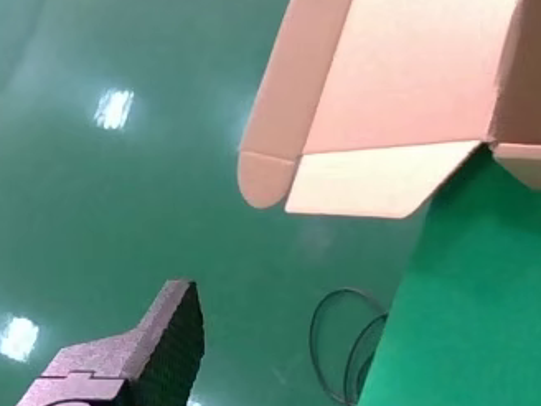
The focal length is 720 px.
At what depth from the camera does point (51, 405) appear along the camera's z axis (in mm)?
117

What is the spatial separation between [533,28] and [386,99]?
10.3 cm

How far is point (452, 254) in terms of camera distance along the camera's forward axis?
0.35m

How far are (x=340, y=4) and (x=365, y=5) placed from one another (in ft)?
0.07

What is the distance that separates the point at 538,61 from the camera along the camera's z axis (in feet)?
1.06

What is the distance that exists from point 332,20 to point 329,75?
37mm

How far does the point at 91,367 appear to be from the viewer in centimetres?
12.8

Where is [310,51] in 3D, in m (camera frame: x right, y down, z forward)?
(0.027, -0.094, 0.463)

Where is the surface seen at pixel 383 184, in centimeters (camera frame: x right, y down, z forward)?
(5.5, -0.9, 34.5)

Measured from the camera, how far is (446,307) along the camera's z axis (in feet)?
1.14

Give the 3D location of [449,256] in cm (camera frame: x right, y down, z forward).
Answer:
(9.1, 2.7, 35.5)

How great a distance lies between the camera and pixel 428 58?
1.281 ft

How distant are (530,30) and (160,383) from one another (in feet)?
0.85

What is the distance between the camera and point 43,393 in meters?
0.12

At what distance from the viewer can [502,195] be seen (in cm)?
34.5

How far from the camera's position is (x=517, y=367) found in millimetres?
314
